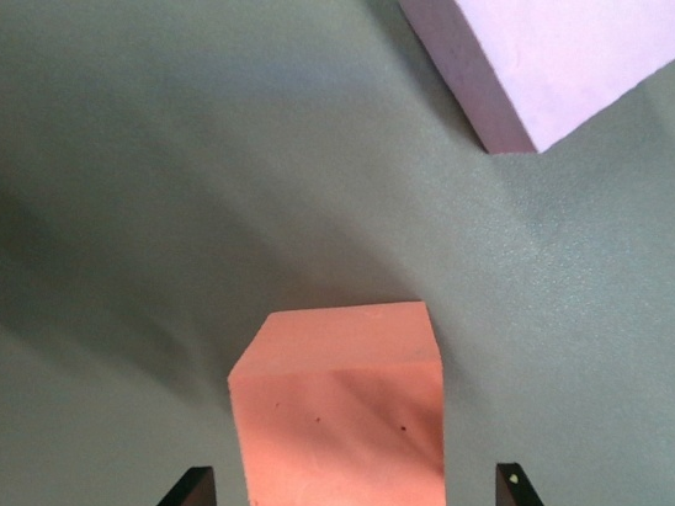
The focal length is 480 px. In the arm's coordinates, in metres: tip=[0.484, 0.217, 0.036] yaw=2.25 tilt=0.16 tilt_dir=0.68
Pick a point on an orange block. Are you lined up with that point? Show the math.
Orange block: at (343, 422)
Spot straight below the gripper: (357, 470)
Error right in the picture ≈ -0.002 m
Error up in the picture ≈ 0.027 m
Picture right, in the arm's axes = (cos(yaw), sin(yaw)) = (cos(2.25), sin(2.25)) = (-0.628, 0.778)
Picture up, in the arm's axes = (-sin(yaw), cos(yaw)) = (-0.778, -0.628)
Move = error right × picture right + error up × picture up = -0.002 × (-0.628, 0.778) + 0.027 × (-0.778, -0.628) = (-0.020, -0.019) m
Goal = tip + move = (0.484, 0.217) + (-0.020, -0.019) = (0.464, 0.198) m
Length of the move = √((-0.020)² + (-0.019)²) = 0.028 m
Lined up (within 0.02 m)? 0.028 ≥ 0.02, so no
